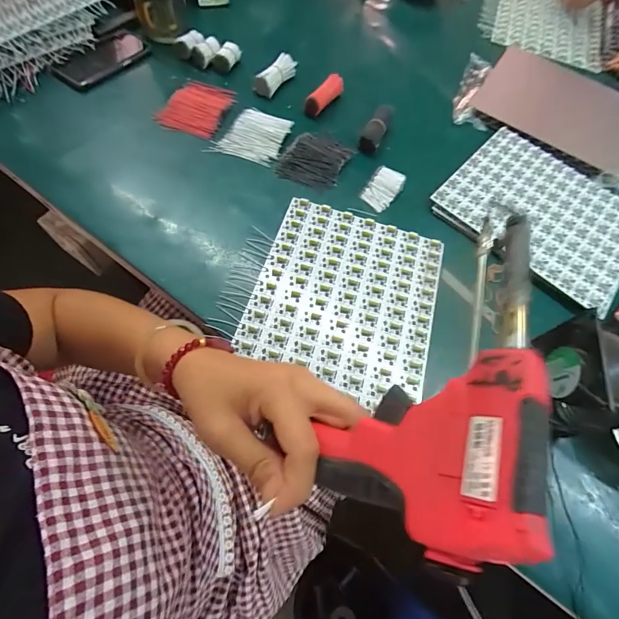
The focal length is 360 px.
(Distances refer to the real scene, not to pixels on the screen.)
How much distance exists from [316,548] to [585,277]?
55.6cm

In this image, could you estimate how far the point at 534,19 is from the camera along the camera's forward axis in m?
0.830

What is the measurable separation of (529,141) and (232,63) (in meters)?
0.564

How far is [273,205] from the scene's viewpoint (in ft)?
1.821

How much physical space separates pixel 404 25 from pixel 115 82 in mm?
645

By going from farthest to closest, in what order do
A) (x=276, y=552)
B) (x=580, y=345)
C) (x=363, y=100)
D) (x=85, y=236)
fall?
(x=363, y=100) > (x=85, y=236) > (x=276, y=552) > (x=580, y=345)

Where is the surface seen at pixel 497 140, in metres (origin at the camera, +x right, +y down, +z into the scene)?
(0.336, -0.301, 0.651)

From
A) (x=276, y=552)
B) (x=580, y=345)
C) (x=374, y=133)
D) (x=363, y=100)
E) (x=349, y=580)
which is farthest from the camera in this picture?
(x=349, y=580)

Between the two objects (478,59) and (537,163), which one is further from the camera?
(478,59)

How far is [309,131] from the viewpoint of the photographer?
2.061 feet

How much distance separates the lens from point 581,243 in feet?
1.858

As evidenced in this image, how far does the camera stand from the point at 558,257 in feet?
1.818

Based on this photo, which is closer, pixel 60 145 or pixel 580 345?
pixel 580 345

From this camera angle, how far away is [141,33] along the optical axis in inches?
26.27

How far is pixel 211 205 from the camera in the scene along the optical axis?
56.4cm

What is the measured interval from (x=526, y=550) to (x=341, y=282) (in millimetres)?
405

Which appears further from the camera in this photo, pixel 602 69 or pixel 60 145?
pixel 602 69

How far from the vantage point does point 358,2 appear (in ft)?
2.769

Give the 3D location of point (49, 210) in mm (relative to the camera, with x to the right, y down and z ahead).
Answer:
(-388, -148, 543)

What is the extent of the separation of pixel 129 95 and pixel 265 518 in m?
0.695

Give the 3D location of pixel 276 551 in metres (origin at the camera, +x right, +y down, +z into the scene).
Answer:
(-0.042, 0.312, 0.470)

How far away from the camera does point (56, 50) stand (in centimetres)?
61.0

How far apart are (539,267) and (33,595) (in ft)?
2.336
